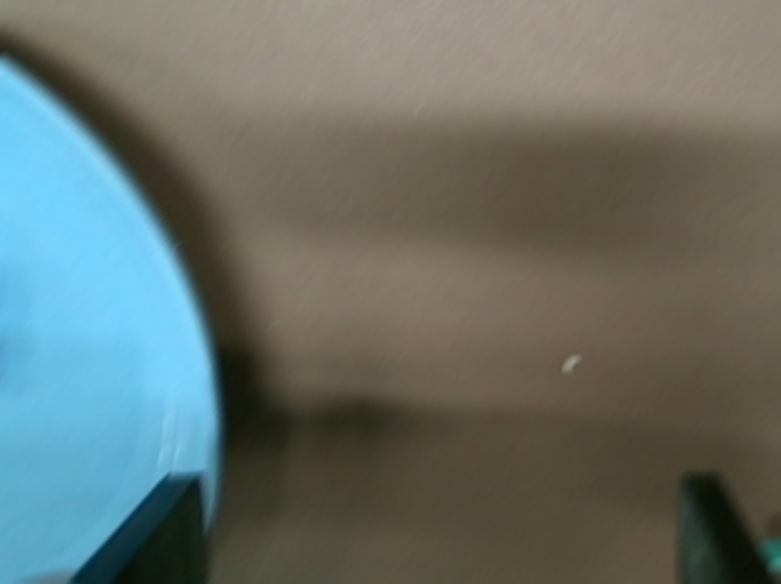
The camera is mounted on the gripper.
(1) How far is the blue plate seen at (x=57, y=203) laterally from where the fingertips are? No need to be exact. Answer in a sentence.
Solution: Centering the tool tip on the blue plate seen at (x=57, y=203) calls for a sideways translation of 10 cm to the left.
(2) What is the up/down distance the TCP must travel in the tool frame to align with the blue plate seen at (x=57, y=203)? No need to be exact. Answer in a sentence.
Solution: The up/down move of the end effector in its own frame that lines it up with the blue plate seen at (x=57, y=203) is 6 cm up.
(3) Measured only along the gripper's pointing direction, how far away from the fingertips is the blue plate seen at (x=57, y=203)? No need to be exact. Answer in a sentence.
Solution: Moving straight along its axis, the tool tip reaches the level of the blue plate seen at (x=57, y=203) after 3 cm.
